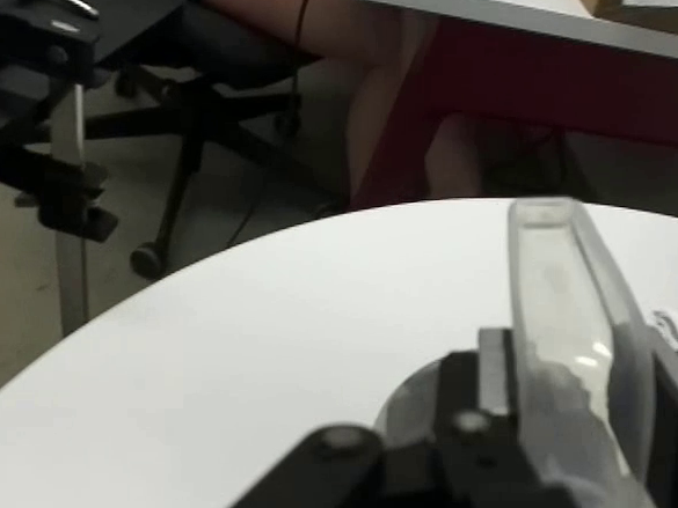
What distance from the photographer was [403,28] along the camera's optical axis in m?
1.063

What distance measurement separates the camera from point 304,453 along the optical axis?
12.0 centimetres

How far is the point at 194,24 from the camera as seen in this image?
1.195 metres

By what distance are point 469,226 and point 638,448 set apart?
426 millimetres

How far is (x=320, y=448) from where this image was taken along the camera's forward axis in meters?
0.120

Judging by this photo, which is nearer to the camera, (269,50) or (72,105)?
(72,105)

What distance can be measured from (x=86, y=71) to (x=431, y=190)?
714mm

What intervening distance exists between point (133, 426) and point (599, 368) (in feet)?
1.007

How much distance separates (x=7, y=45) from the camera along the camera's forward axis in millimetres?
429

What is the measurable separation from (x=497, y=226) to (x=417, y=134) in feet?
1.542

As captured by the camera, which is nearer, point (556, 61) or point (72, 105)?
point (72, 105)

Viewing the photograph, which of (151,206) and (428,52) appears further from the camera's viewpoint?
(151,206)

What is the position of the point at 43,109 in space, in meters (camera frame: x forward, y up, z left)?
(0.456, 0.074, 0.151)

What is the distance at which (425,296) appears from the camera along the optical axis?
51.6 centimetres

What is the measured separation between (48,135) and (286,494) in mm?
405

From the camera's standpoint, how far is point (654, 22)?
94.2 cm

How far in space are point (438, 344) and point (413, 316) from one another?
0.082 ft

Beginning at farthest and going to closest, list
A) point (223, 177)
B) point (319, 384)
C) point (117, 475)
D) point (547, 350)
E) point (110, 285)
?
point (223, 177)
point (110, 285)
point (319, 384)
point (117, 475)
point (547, 350)

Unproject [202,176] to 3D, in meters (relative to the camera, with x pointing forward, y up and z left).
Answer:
(1.728, 0.153, 0.269)

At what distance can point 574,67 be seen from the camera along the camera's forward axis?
0.975 m

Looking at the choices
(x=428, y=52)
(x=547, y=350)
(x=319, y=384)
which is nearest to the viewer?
(x=547, y=350)

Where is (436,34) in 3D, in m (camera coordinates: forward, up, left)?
(0.942, 0.242, -0.108)

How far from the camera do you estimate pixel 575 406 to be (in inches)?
5.74
